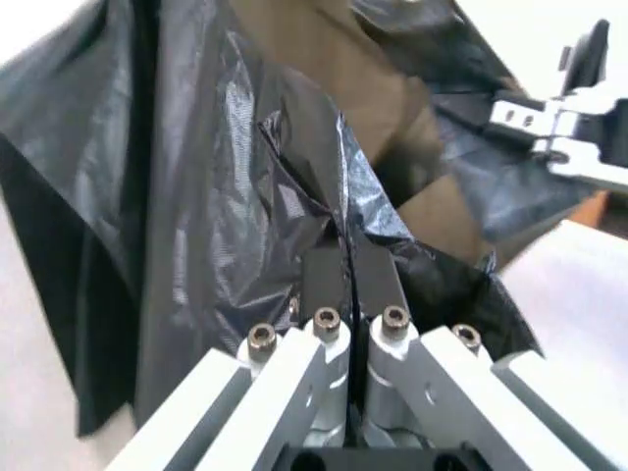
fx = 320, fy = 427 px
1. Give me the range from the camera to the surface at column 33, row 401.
34.6 cm
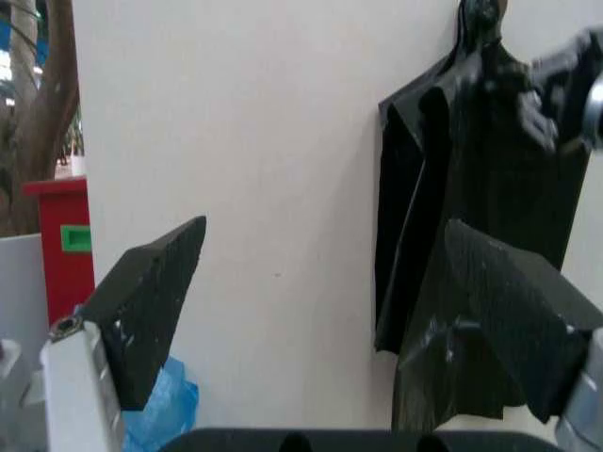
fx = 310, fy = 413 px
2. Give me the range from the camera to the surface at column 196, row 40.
41.9 cm
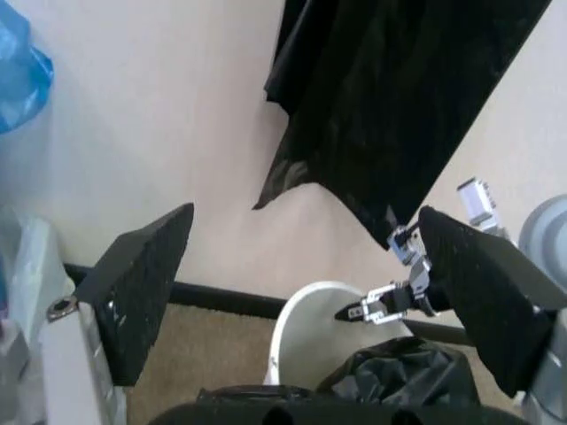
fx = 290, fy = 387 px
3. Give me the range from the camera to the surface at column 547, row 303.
7.2 cm
